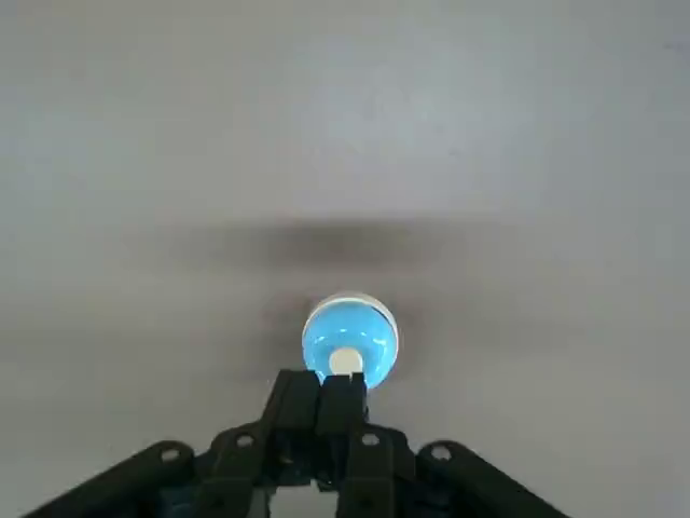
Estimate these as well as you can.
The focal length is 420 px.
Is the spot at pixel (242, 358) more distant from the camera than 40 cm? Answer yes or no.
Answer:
no
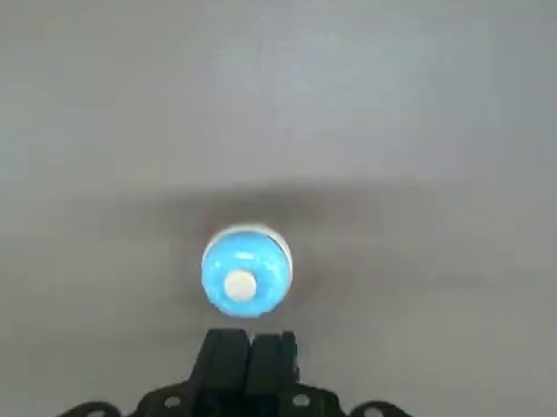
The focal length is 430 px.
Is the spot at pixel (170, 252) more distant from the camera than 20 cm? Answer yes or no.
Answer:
yes
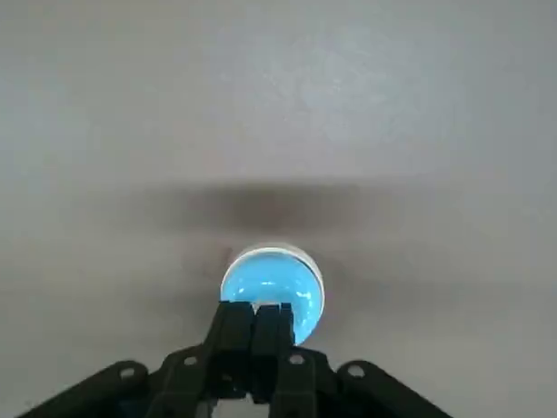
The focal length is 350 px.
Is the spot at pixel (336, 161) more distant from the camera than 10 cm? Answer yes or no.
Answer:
yes
